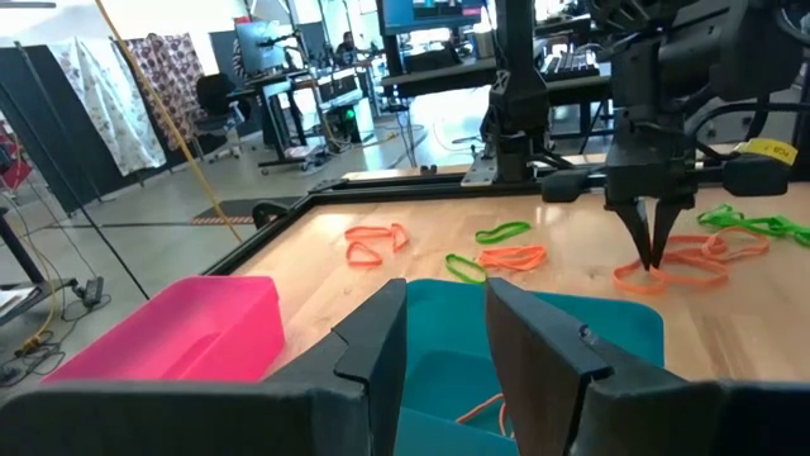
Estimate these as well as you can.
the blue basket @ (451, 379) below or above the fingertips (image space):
below
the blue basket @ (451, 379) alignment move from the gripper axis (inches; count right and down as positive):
0.9, 6.5
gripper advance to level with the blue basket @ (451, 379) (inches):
6.6
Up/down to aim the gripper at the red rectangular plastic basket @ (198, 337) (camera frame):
down
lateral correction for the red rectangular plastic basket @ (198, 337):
left
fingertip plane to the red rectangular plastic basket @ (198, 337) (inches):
10.7
